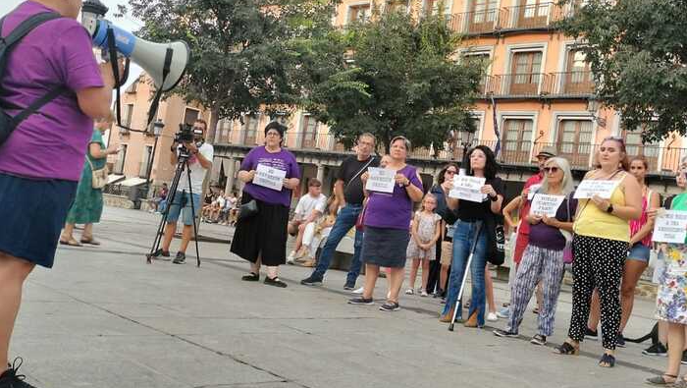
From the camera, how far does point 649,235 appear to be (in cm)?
753

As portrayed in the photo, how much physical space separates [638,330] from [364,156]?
4043 millimetres

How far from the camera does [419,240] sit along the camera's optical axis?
10172 millimetres

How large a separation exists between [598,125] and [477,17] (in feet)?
31.2

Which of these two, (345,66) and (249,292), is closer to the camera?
(249,292)

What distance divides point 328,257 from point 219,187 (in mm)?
36260

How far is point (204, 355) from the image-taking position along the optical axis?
4093mm

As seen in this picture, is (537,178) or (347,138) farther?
(347,138)

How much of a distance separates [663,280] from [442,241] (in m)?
4.87

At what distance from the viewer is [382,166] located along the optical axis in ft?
25.8

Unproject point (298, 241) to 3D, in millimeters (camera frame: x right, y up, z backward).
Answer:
(-759, -804, -12675)

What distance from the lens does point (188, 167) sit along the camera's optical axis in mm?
9270

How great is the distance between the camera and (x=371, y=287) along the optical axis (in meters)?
7.56

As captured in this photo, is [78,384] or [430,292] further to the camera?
[430,292]

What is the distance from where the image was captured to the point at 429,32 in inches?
1026

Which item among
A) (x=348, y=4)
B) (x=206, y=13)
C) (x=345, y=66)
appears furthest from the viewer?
(x=348, y=4)

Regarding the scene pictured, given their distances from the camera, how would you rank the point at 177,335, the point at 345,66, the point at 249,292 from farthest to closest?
the point at 345,66, the point at 249,292, the point at 177,335

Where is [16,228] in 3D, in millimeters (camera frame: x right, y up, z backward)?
(-1271, -132, -2931)

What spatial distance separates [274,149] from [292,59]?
7973 mm

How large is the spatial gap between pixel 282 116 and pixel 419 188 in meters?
10.8

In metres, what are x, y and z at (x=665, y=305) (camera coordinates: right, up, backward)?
(2.27, -0.79, -5.10)

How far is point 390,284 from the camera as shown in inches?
297

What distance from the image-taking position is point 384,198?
24.8 feet
